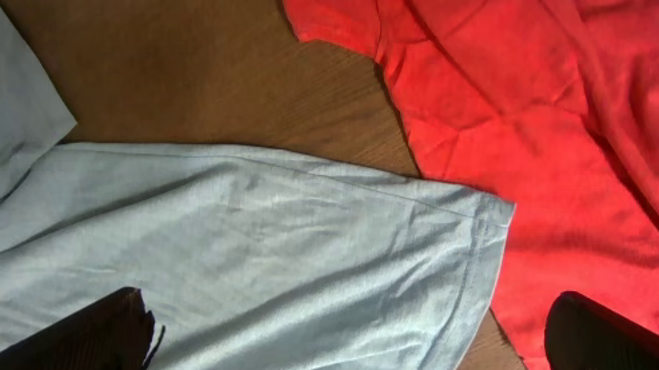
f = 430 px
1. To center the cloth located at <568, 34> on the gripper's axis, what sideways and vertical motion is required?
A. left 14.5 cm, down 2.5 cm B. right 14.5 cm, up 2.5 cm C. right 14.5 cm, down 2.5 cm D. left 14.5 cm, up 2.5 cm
B
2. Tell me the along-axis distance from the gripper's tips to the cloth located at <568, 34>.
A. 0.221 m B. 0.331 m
A
